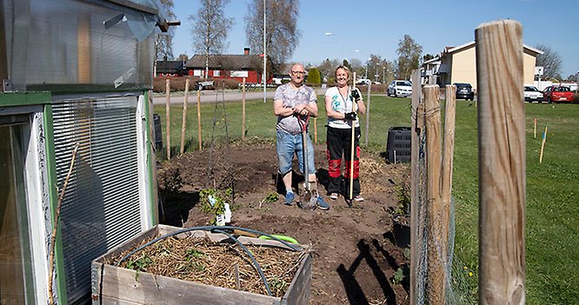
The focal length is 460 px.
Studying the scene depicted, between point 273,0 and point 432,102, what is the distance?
5092 centimetres

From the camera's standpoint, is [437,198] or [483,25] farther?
[437,198]

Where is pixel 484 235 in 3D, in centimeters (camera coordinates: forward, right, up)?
(121, 51, -22)

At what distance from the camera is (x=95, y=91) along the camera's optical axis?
3.33m

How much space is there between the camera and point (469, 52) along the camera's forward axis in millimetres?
48312

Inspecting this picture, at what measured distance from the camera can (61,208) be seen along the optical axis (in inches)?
117

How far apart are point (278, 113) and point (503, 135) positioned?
16.3 feet

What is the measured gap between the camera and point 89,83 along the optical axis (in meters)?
3.26

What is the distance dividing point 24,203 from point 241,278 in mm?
1460

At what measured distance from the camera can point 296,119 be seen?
6.11m

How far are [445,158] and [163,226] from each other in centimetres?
246

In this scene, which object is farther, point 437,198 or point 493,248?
point 437,198

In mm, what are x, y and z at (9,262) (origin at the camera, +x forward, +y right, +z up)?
(2758, -1670, -660)

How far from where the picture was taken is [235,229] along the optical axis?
3.79 meters

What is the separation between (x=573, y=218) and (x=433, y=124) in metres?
4.58

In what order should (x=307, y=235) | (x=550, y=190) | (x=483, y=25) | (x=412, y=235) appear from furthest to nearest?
(x=550, y=190), (x=307, y=235), (x=412, y=235), (x=483, y=25)

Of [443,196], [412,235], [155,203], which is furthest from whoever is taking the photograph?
[155,203]

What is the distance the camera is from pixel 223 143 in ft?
36.6

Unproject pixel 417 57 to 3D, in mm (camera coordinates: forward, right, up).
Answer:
(50969, 14156, 10461)

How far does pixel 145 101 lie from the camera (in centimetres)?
404

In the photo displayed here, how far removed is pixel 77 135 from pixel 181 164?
582cm

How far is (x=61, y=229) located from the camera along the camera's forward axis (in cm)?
298

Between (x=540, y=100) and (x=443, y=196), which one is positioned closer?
(x=443, y=196)
